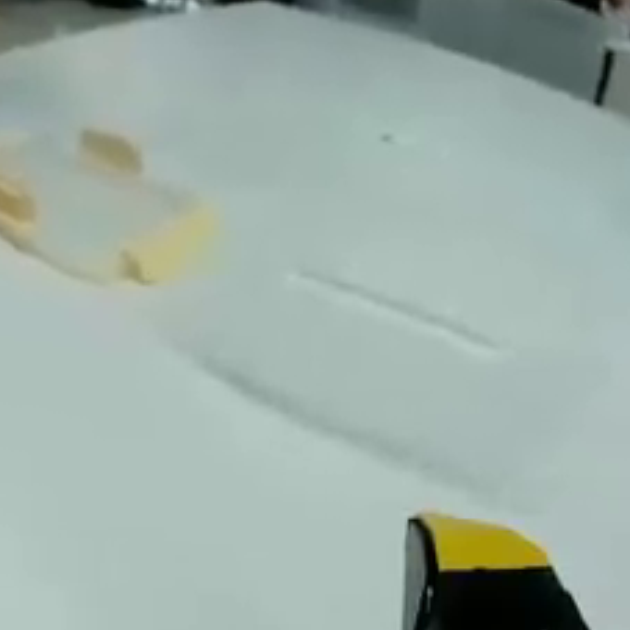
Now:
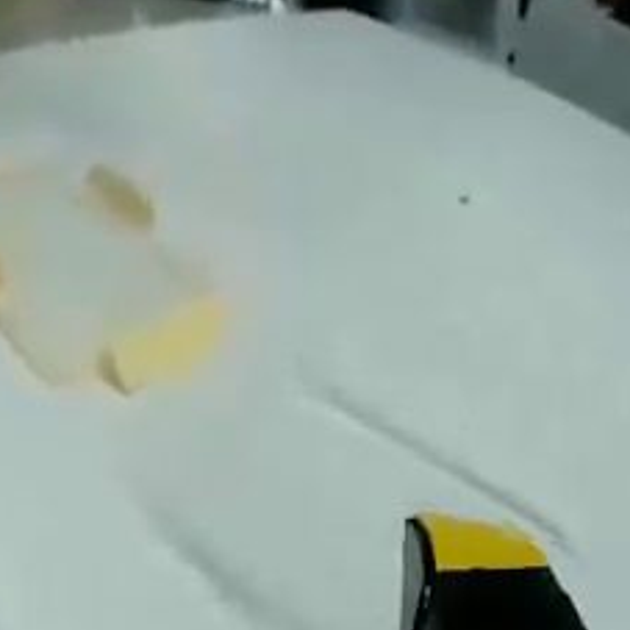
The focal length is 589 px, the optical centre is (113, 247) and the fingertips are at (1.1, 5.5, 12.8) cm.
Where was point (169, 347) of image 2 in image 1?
[176, 250]
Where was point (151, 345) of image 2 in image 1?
[161, 250]
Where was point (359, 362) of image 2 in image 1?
[332, 253]
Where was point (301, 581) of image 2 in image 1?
[328, 397]
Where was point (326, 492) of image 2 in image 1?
[330, 339]
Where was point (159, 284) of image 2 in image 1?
[157, 208]
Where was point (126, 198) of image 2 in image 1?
[117, 151]
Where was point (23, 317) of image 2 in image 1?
[50, 240]
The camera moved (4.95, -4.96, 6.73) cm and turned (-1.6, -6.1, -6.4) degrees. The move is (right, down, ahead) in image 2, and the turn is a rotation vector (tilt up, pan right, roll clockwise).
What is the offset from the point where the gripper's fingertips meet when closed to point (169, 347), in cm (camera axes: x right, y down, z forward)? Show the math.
In image 1: (176, 250)
Lens distortion: small
With the camera's turn undone = (176, 250) rotated by (1.6, 6.1, 6.4) degrees = (240, 244)
Disparity in y = 244 - 347 = -103 px
Pixels from centre = 244 - 247 = -3 px
Depth = (focal length * move down - pixels from centre * move ahead) / disparity = (589 * (-4.96) - (-3) * 6.73) / (-103) = (-2921.44 - (-20.19)) / (-103) = -2901.25 / (-103) = 28.2 cm
Right of the camera = (x - centre x) * depth / focal length = (169 - 113) * 28.2 / 589 = 2.7 cm
Down from the camera = (y - centre y) * depth / focal length = (347 - 247) * 28.2 / 589 = 4.8 cm
Offset = (right, down, depth) - fingertips = (2.7, 4.8, 28.2) - (1.1, 5.5, 12.8) = (1.6, -0.7, 15.4) cm
Is that point where the fingertips would close? no
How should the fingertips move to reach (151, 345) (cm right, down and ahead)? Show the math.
In image 1: (161, 250)
Lens distortion: small
With the camera's turn undone = (161, 250) rotated by (1.6, 6.1, 6.4) degrees = (225, 242)
Disparity in y = 242 - 345 = -103 px
Pixels from centre = 242 - 247 = -5 px
Depth = (focal length * move down - pixels from centre * move ahead) / disparity = (589 * (-4.96) - (-5) * 6.73) / (-103) = (-2921.44 - (-33.65)) / (-103) = -2887.79 / (-103) = 28.0 cm
Right of the camera = (x - centre x) * depth / focal length = (151 - 113) * 28.0 / 589 = 1.8 cm
Down from the camera = (y - centre y) * depth / focal length = (345 - 247) * 28.0 / 589 = 4.7 cm
Offset = (right, down, depth) - fingertips = (1.8, 4.7, 28.0) - (1.1, 5.5, 12.8) = (0.7, -0.8, 15.2) cm
Is that point where the fingertips would close? no
